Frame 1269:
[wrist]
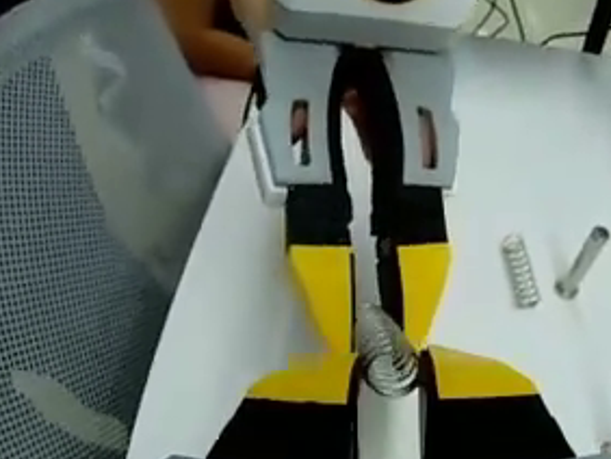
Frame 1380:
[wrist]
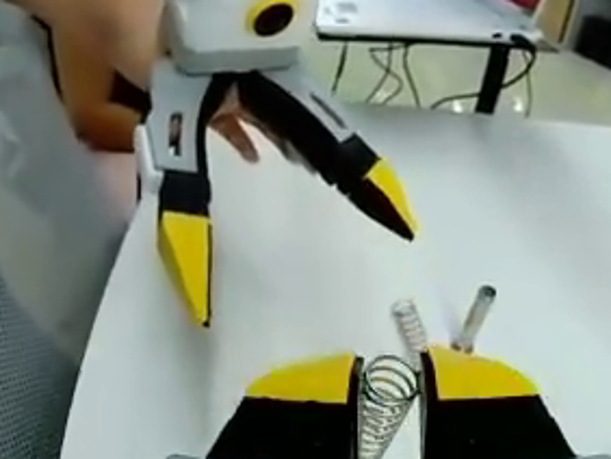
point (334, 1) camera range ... 49.0 cm.
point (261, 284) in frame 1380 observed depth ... 33.5 cm.
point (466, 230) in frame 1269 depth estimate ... 30.9 cm.
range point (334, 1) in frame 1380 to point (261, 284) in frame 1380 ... 34.8 cm.
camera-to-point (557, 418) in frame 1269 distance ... 21.1 cm.
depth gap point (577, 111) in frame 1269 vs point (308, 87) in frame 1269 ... 24.6 cm.
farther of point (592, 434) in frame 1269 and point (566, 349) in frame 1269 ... Point (566, 349) in frame 1269.
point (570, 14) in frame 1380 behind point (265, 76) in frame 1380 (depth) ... 375.1 cm.
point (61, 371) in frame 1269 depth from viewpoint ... 22.0 cm.
